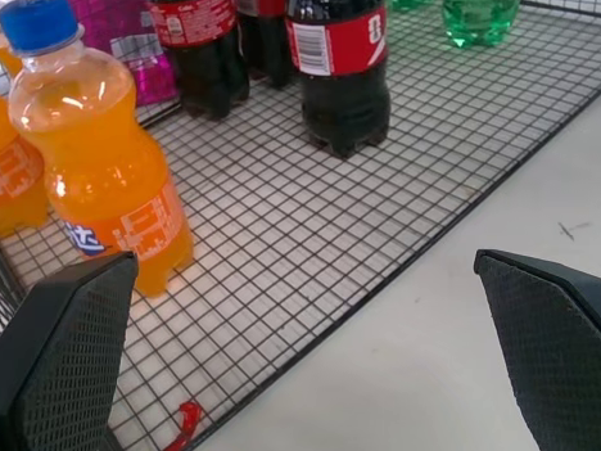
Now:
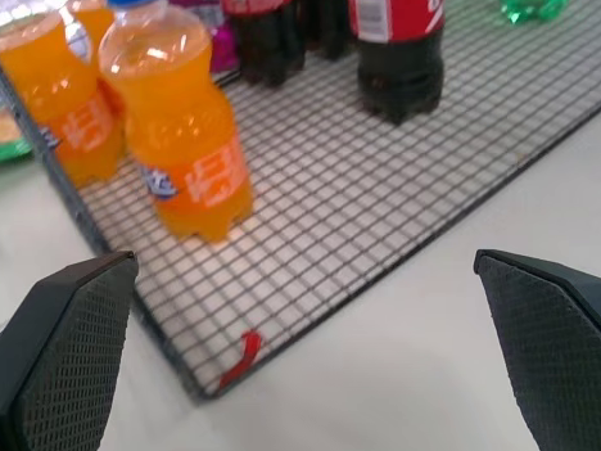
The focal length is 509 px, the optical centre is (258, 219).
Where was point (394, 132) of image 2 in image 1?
[343, 167]
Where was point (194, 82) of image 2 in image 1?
[117, 131]
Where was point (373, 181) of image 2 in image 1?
[321, 221]
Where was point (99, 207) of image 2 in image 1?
[27, 258]
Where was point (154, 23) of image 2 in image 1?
[68, 70]
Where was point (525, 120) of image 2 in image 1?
[476, 150]
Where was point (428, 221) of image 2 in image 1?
[379, 266]
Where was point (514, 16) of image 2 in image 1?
[460, 40]
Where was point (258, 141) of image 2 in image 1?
[202, 179]
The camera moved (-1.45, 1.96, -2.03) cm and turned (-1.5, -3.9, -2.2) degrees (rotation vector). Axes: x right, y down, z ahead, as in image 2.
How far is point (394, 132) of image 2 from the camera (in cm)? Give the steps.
In image 1: (343, 167)
Lens distortion: small
With the camera's turn undone = (343, 167) rotated by (1.5, 3.9, 2.2) degrees = (382, 157)
Disparity in y = 157 - 132 = 25 px
Pixels from centre = 157 - 219 = -62 px
Depth = (focal length · move down - pixels from centre · move ahead) / disparity = (509 · 1.96 - (-62) · (-2.03)) / 25 = (997.64 - 125.86) / 25 = 871.78 / 25 = 34.9 cm
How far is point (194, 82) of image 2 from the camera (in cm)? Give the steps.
In image 1: (117, 131)
Lens distortion: small
With the camera's turn undone = (117, 131) rotated by (1.5, 3.9, 2.2) degrees = (157, 114)
Disparity in x = 157 - 194 = -37 px
Pixels from centre = 157 - 258 = -101 px
Depth = (focal length · move right - pixels from centre · move ahead) / disparity = (509 · (-1.45) - (-101) · (-2.03)) / (-37) = (-738.05 - 205.03) / (-37) = -943.08 / (-37) = 25.5 cm
